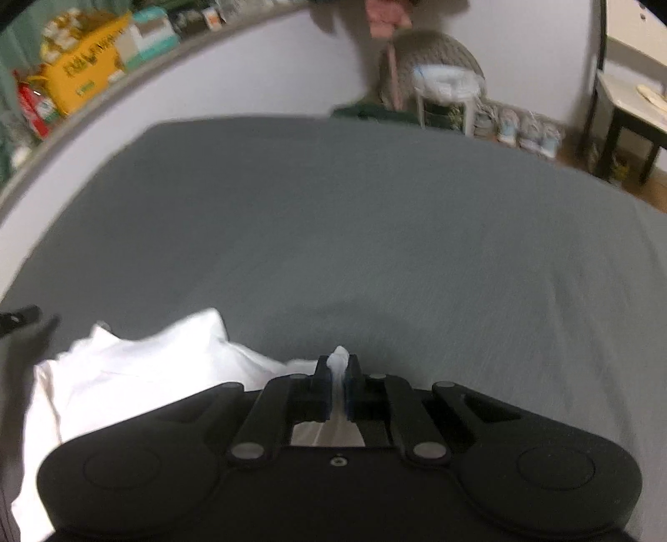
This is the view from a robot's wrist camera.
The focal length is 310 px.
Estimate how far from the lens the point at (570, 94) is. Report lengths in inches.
Around 32.1 inches.
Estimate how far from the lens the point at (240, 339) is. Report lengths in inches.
Around 7.9 inches.
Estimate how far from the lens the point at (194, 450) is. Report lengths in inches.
Around 2.2 inches.
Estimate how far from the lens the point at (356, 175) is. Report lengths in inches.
Around 10.6 inches.
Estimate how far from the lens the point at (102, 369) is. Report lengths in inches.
Around 7.9 inches.
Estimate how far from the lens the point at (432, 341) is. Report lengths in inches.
Around 6.9 inches.
